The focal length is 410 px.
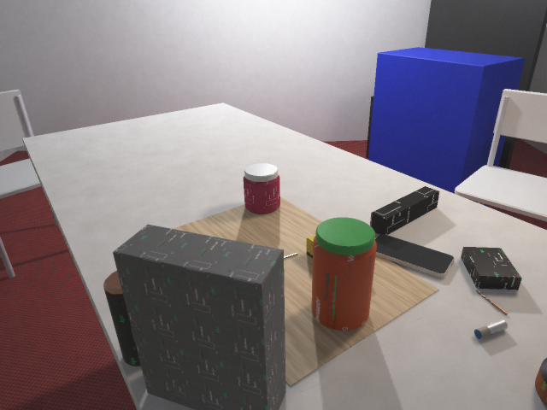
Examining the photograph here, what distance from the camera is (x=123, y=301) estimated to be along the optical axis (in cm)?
50.4

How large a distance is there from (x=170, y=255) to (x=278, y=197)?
53.8 centimetres

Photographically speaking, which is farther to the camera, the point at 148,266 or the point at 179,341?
the point at 179,341

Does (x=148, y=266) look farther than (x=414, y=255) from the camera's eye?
No

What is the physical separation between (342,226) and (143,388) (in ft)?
1.12

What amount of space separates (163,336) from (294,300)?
0.27m

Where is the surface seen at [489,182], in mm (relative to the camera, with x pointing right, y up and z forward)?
(1030, 108, 1948)

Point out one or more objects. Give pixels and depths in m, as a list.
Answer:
- jar (343,272): 0.554 m
- box (491,268): 0.694 m
- battery (491,329): 0.589 m
- phone (414,255): 0.761 m

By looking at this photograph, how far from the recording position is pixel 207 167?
119.6 cm

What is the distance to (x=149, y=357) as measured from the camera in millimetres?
485

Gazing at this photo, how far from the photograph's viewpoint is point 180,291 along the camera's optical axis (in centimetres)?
41.2

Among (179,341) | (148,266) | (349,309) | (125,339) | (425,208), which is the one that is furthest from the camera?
(425,208)

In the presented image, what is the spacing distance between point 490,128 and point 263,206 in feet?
6.10

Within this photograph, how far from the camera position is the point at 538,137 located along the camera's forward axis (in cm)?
192.8

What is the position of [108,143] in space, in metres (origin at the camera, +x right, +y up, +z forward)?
(-0.569, 0.211, 1.412)

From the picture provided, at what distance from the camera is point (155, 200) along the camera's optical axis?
101.5 centimetres

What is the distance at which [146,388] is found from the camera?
51.8 cm

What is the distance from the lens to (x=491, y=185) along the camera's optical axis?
75.36 inches
